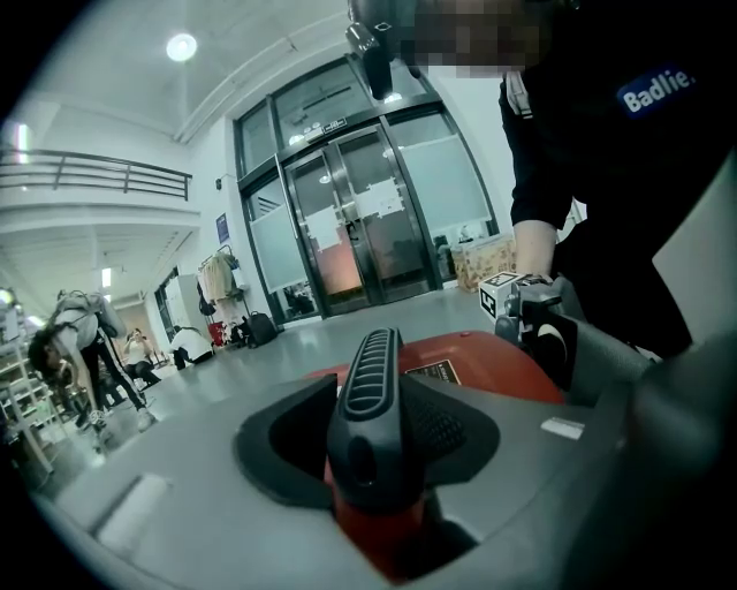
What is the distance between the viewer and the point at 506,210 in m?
1.552

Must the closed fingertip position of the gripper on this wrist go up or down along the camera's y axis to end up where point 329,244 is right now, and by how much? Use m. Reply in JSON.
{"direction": "up", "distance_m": 0.695}

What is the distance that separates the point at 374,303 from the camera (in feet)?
7.753

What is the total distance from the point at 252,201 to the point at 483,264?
3.514m

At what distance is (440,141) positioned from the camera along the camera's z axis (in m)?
1.771

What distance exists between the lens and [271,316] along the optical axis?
2617 millimetres

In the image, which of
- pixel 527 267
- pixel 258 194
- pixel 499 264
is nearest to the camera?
pixel 527 267

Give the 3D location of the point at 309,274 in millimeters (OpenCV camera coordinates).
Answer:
(-844, -238, 2404)

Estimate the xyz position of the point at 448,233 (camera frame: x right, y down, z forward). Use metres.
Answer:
(1.011, -0.734, 2.022)

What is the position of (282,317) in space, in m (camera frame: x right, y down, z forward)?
(-1.459, 0.444, 2.776)

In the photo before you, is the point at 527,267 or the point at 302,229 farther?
the point at 302,229

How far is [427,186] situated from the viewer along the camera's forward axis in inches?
76.42

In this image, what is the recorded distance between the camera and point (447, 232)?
79.65 inches

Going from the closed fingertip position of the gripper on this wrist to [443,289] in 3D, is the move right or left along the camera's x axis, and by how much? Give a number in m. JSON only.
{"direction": "right", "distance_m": 0.936}

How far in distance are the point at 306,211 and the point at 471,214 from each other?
2.220 metres

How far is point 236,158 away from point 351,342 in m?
3.762

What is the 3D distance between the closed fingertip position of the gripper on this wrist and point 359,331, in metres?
1.522

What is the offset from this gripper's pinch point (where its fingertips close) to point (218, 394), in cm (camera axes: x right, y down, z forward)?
(-113.9, 72.7, 84.2)

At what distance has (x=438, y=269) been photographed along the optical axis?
2.082 m

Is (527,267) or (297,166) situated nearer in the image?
(527,267)

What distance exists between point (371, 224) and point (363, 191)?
448 millimetres

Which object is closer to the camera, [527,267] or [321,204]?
[527,267]

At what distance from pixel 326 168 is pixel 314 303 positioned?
1.979 m

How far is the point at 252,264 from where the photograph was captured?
8.173ft

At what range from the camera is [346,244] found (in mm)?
2275

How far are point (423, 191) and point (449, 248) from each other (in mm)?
792

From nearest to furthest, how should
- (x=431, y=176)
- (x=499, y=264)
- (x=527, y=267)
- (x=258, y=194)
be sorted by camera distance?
(x=527, y=267) < (x=499, y=264) < (x=431, y=176) < (x=258, y=194)
